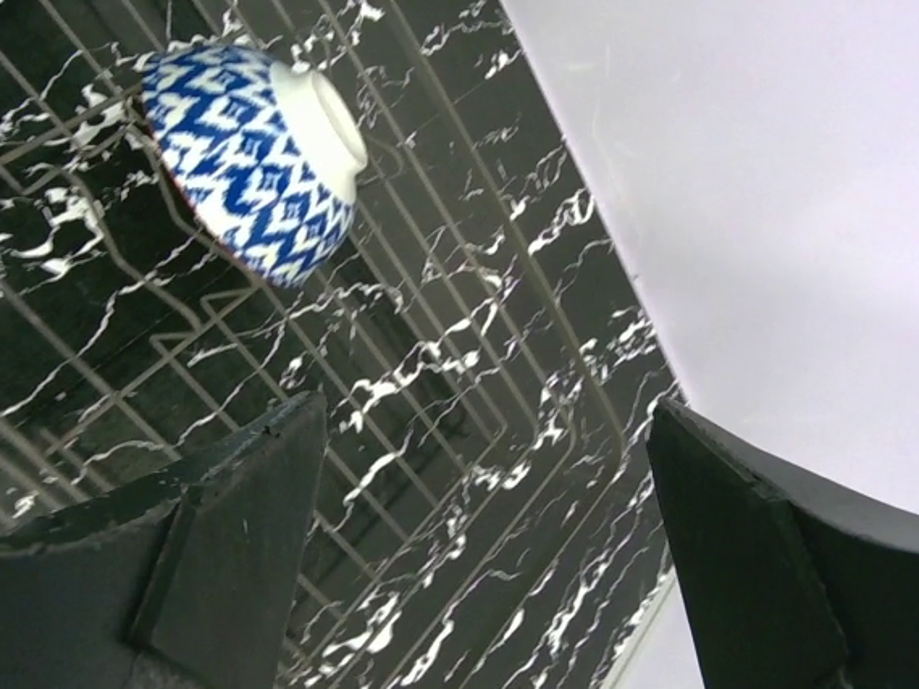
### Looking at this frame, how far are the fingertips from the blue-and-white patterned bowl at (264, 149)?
It measures 16.2 cm.

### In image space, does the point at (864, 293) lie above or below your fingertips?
In the image, the point at (864, 293) is above the fingertips.

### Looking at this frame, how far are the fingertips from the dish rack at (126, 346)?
It measures 25.4 cm.

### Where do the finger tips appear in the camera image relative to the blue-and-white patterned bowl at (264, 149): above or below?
In the camera image, the finger tips are below the blue-and-white patterned bowl at (264, 149).

